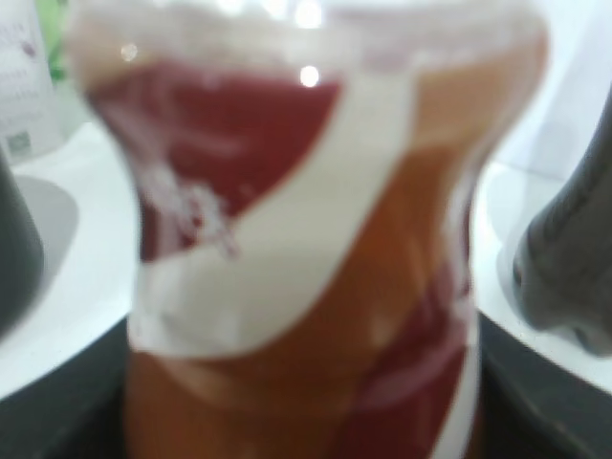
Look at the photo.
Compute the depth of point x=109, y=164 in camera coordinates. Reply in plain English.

The camera sees point x=109, y=164 at a depth of 10.8 inches.

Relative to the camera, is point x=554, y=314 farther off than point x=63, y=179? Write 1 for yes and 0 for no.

0

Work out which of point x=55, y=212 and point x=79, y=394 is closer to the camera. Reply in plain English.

Point x=55, y=212 and point x=79, y=394 differ in depth, and the closer of them is point x=79, y=394.

